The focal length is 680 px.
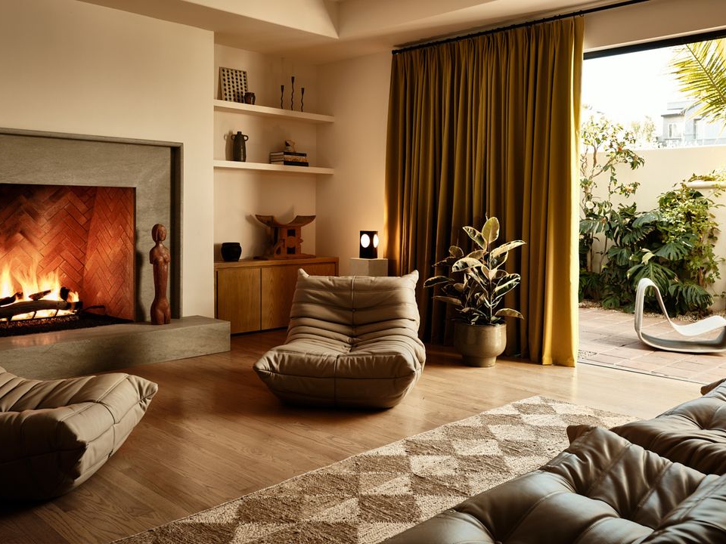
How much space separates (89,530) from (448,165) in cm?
398

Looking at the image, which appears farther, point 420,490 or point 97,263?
point 97,263

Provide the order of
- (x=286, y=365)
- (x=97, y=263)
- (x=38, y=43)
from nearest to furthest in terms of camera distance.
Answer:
(x=286, y=365) → (x=38, y=43) → (x=97, y=263)

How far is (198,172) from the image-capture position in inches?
216

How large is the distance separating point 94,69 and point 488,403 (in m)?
3.54

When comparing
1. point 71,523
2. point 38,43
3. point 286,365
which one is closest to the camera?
point 71,523

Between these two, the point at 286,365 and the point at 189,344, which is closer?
the point at 286,365

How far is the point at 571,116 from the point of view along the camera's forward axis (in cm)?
467

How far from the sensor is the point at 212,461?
300cm

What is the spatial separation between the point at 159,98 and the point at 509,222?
2.82 m

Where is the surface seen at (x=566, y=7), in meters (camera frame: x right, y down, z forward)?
(1.43, -1.87, 4.70)

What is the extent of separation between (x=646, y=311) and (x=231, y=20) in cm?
530

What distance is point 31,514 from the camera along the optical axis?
97.3 inches

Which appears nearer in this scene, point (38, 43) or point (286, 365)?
point (286, 365)

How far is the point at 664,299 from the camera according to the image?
7.23 metres

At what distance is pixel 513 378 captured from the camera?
175 inches

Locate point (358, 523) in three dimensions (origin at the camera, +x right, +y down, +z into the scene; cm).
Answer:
(-2, 88, 237)

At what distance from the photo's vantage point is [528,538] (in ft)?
5.08

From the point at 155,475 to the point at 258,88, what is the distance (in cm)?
432

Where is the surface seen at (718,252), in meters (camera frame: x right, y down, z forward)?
(3.81, -0.21, 7.07)

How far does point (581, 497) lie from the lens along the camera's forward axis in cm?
172

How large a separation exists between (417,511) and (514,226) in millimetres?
3045

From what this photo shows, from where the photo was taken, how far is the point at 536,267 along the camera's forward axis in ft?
16.2
